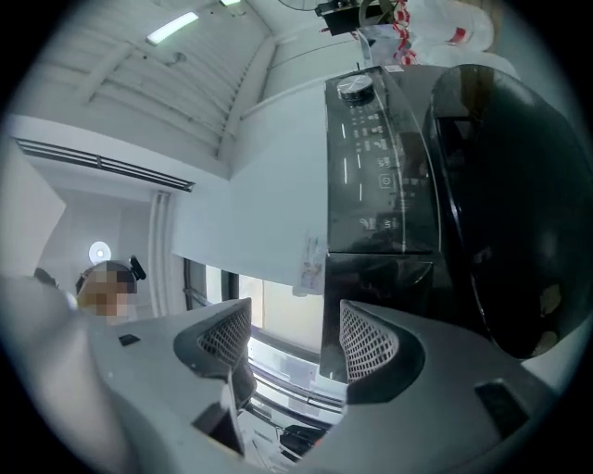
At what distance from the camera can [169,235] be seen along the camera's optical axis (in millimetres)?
2681

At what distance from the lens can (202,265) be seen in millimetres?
2490

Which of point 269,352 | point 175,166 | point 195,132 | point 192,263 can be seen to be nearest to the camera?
point 175,166

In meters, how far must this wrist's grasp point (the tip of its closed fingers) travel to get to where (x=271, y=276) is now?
1.308

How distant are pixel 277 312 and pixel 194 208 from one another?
7.330ft

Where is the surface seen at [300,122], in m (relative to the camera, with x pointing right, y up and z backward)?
(0.046, 1.223, -1.308)

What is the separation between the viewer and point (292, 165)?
4.301 ft

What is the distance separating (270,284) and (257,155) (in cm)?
161.4

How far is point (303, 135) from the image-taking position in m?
1.279

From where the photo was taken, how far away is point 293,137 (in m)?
1.336

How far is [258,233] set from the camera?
56.64 inches

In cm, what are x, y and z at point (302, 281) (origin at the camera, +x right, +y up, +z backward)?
(5.2, -42.1, -118.5)

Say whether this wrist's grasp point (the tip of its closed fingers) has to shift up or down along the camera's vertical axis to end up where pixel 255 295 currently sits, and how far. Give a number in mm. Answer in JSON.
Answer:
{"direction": "down", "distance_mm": 804}

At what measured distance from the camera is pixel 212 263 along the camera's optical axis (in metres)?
1.806

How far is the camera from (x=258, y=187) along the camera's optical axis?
58.46 inches

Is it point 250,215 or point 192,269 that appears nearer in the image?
point 250,215

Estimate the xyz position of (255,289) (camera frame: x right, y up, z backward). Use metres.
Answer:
(-0.563, -0.761, -1.801)

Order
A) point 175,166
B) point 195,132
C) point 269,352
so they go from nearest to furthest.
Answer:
point 175,166
point 195,132
point 269,352

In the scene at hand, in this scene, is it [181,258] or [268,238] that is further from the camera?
[181,258]

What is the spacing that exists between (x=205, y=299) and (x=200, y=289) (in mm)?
271

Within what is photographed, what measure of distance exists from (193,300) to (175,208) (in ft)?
7.226

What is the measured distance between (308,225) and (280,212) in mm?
319

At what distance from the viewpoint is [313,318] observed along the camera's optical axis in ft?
4.579

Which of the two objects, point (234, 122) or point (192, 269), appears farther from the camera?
point (192, 269)

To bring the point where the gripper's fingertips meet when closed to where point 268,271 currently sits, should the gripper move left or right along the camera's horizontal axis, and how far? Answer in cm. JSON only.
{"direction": "left", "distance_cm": 27.4}

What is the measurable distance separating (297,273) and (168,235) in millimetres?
3411

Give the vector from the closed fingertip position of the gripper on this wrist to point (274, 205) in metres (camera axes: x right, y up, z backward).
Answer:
(-0.210, 0.329, -1.265)
